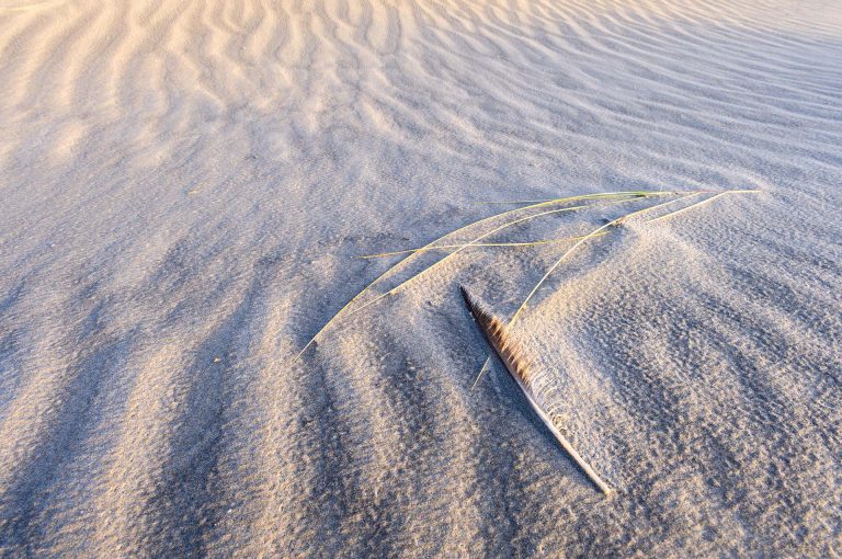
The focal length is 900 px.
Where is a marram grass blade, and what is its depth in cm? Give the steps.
Position in the image: (457, 230)
Endpoints: (289, 365), (661, 191)
Span in pixels = √((661 − 289)² + (365 − 191)²) = 411 px
Physical span ≈ 41.6 cm
Distance = focal length × physical span ÷ span in pixels = 900 × 41.6 ÷ 411 = 91.1 cm
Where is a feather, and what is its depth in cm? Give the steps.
Position in the image: (527, 380)
Endpoints: (459, 286), (606, 494)
Span in pixels = √((606 − 459)² + (494 − 286)²) = 255 px
Physical span ≈ 18.3 cm
Distance = focal length × physical span ÷ span in pixels = 900 × 18.3 ÷ 255 = 64.6 cm
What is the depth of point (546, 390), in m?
0.62
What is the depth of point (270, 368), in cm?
65.5
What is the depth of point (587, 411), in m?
0.61
